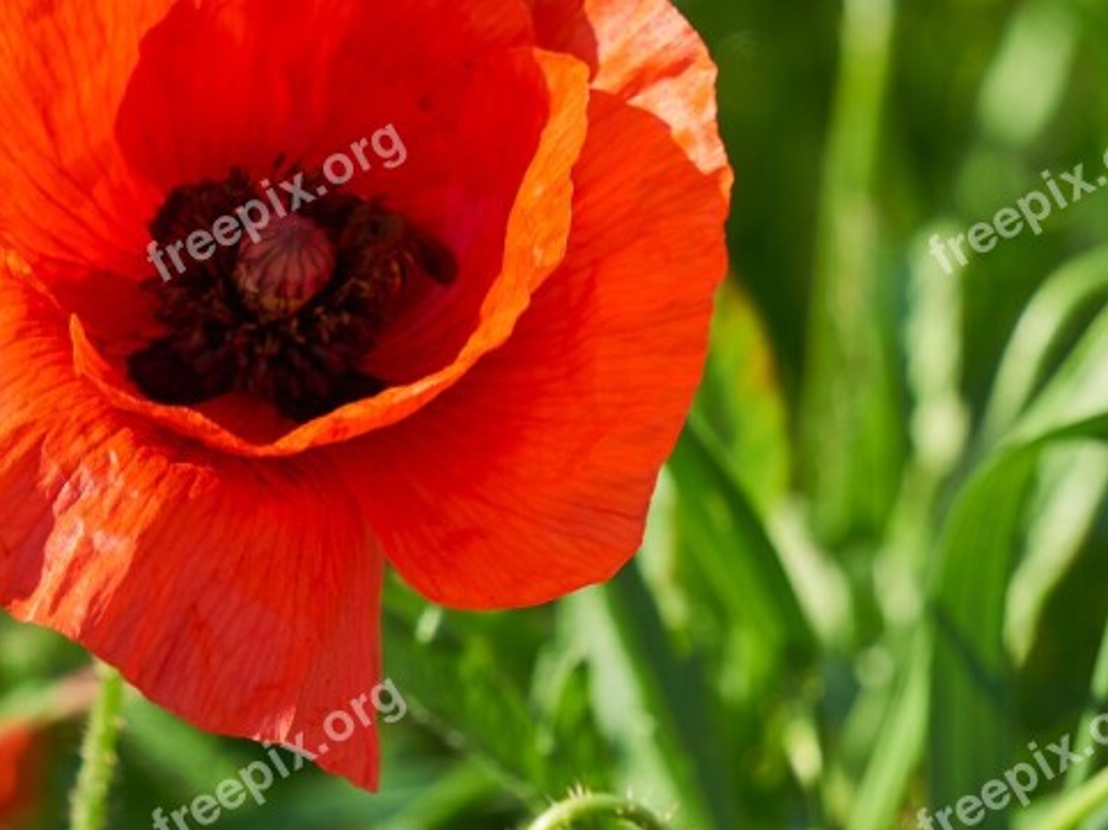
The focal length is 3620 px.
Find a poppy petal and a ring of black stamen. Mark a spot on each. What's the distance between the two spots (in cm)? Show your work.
Poppy petal: pixel (79, 494), depth ≈ 25.8 cm
Ring of black stamen: pixel (269, 340), depth ≈ 29.4 cm
Offset across the image ≈ 1.6 cm
Depth offset = 29.4 - 25.8 = 3.6 cm
Straight-line distance = √(offset across the image² + depth offset²) = √(1.6² + 3.6²) = 3.9 cm
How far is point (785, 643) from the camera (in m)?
0.322
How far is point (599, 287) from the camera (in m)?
0.263
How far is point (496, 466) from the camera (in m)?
0.261
